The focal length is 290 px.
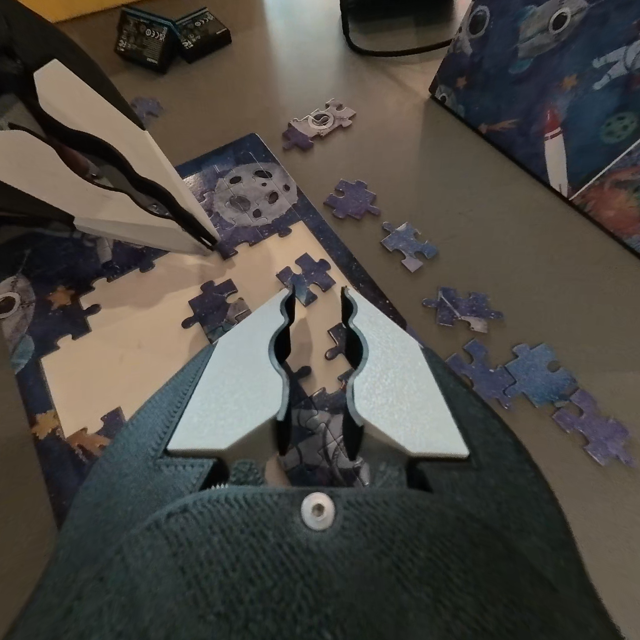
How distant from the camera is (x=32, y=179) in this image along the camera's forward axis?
123 millimetres

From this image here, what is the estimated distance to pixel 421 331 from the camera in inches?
7.09

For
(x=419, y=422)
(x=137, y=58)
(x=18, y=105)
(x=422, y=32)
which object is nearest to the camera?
(x=419, y=422)

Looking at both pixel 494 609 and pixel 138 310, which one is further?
pixel 138 310

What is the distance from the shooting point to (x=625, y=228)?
7.59 inches

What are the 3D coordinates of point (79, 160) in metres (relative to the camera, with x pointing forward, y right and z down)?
(0.179, -0.153, -0.102)

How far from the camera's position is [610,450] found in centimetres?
15.6

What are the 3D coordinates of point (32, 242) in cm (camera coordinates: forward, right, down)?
(20.1, -20.4, -5.5)

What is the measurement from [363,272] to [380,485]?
0.494ft

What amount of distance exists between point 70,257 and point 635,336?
373 millimetres

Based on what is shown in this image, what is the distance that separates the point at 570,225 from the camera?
205 millimetres

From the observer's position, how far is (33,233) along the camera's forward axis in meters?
0.204

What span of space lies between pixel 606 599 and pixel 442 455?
0.163 m

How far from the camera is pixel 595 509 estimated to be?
0.482 feet

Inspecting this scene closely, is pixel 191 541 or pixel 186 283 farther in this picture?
pixel 186 283

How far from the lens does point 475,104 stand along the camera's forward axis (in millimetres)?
226

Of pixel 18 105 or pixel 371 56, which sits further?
pixel 371 56

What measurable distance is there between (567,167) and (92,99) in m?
0.294

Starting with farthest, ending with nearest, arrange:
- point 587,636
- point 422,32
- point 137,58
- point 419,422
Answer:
point 422,32, point 137,58, point 419,422, point 587,636

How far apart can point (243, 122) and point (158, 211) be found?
0.360ft

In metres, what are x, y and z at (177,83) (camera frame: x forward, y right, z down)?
(0.257, -0.131, -0.217)

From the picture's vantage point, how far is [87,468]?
154 mm

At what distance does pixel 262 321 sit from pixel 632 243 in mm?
255
